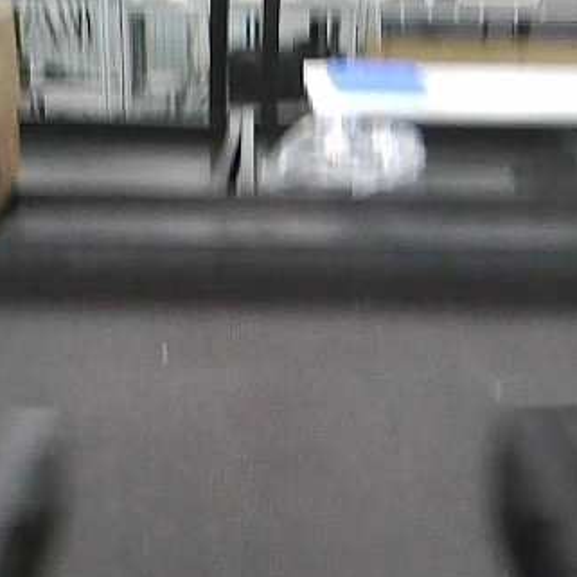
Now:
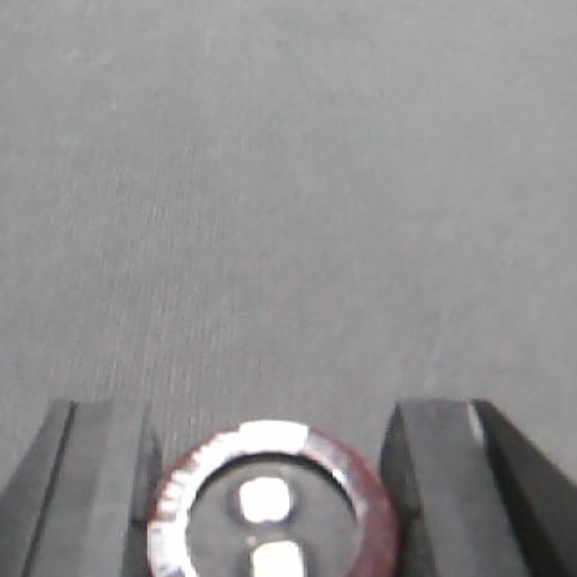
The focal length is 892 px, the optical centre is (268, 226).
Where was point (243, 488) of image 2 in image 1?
out of view
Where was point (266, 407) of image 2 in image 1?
out of view
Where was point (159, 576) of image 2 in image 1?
out of view
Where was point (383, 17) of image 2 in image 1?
[332, 451]
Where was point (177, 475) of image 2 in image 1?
out of view
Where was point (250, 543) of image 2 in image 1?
out of view
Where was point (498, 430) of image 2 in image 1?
on the gripper
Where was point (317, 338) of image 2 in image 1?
out of view
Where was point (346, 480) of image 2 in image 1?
out of view
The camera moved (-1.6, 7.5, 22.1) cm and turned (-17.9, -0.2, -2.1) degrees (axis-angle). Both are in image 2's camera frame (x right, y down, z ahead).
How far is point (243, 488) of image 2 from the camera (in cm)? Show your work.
In image 1: out of view, so can't triangulate
Estimated depth ≈ 10.4 cm
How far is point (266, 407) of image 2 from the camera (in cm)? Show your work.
In image 1: out of view, so can't triangulate
Estimated depth ≈ 28.4 cm
